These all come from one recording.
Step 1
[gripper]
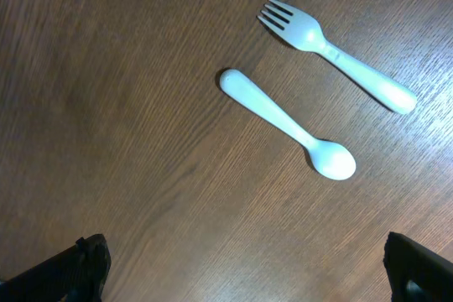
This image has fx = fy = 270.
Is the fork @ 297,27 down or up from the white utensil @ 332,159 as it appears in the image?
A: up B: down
A
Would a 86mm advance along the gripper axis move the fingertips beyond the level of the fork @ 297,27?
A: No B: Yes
A
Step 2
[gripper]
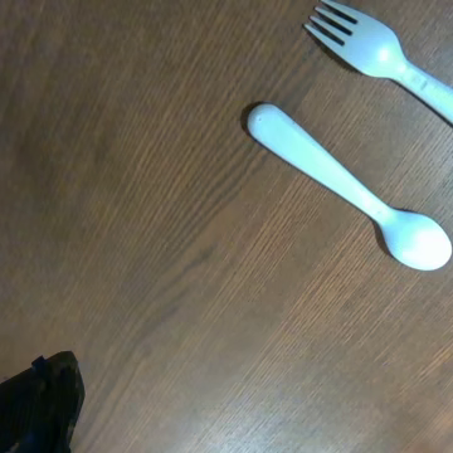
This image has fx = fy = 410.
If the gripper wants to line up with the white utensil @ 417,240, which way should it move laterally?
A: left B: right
B
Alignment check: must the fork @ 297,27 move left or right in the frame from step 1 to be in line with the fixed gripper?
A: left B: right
A
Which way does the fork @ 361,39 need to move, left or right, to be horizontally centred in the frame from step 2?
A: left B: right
A
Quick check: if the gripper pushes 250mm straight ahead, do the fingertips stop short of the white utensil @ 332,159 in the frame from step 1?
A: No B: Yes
A
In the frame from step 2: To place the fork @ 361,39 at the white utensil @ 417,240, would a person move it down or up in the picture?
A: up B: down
B
